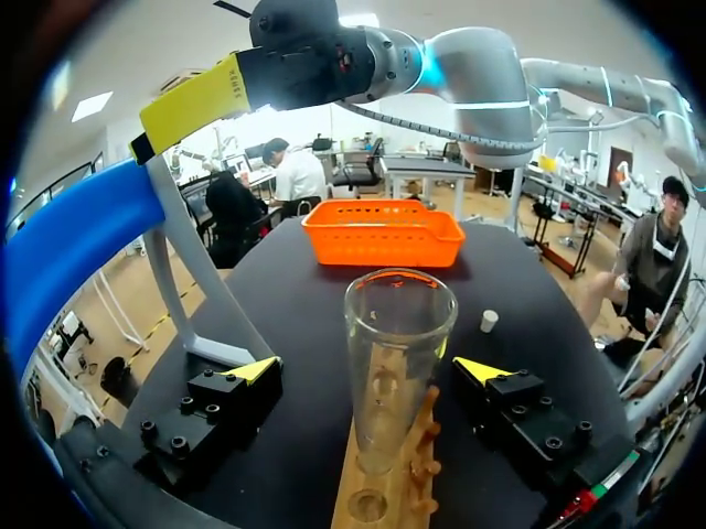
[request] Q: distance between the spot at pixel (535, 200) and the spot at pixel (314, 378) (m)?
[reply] 5.23 m
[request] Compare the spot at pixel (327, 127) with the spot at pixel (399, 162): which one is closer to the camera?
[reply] the spot at pixel (399, 162)
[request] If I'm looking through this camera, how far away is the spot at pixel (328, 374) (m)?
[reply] 0.26 m
